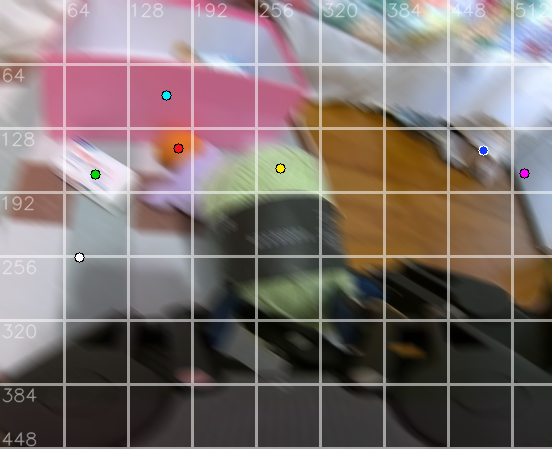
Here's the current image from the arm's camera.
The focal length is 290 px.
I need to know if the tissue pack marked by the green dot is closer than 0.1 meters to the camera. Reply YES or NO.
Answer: NO.
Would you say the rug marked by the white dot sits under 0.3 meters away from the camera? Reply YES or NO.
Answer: YES.
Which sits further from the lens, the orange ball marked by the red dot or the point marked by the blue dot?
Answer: The point marked by the blue dot.
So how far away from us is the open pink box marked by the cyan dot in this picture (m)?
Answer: About 0.25 meters.
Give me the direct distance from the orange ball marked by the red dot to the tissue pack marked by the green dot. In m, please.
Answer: About 0.09 meters.
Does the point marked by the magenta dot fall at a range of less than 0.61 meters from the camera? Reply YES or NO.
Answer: NO.
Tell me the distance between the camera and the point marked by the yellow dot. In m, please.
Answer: About 0.16 meters.
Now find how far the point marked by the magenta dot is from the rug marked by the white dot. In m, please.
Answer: About 2.04 meters.
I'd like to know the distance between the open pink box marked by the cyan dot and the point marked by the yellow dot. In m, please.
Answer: About 0.17 meters.
